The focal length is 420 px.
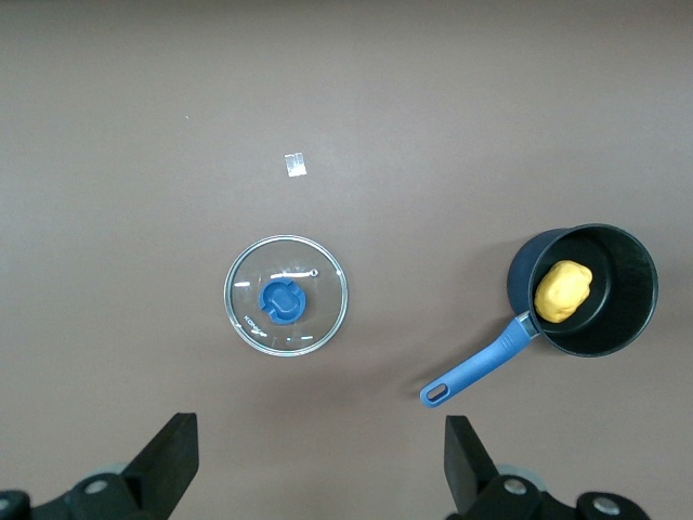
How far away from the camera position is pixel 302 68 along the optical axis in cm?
56.9

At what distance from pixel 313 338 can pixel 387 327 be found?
0.106 meters

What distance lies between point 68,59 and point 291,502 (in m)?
0.692

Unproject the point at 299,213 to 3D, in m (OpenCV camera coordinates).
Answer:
(-0.070, -0.071, 0.585)

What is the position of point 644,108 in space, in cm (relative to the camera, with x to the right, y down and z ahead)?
(41.9, -22.1, 59.1)

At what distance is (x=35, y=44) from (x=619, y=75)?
79.9 centimetres

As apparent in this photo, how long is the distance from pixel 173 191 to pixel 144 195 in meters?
0.041

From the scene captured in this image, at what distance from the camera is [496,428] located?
24.34 inches

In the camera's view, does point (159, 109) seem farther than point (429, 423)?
No

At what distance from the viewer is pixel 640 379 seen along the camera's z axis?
62.1 centimetres

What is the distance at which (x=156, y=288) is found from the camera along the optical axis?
1.919 ft

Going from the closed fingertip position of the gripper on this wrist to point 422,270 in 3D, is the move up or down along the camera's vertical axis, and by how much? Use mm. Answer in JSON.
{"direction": "up", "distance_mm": 54}

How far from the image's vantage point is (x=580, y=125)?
589 millimetres

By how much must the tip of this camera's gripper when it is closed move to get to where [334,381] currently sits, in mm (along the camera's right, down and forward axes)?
(-12, 106, 440)

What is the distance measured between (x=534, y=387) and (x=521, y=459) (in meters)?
0.113

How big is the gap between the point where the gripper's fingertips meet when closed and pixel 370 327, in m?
0.439

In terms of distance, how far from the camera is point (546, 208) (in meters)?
0.597

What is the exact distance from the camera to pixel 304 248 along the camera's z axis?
58.8cm

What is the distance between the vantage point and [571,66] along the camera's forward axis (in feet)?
1.911

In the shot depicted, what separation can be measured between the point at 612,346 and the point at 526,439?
19.1 centimetres

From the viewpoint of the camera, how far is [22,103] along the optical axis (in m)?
0.559

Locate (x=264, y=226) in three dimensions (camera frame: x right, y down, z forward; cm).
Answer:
(-11.8, -5.3, 58.4)

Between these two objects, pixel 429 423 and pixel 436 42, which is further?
pixel 429 423

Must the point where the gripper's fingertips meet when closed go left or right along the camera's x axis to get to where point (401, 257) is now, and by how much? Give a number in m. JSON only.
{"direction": "right", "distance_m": 0.083}
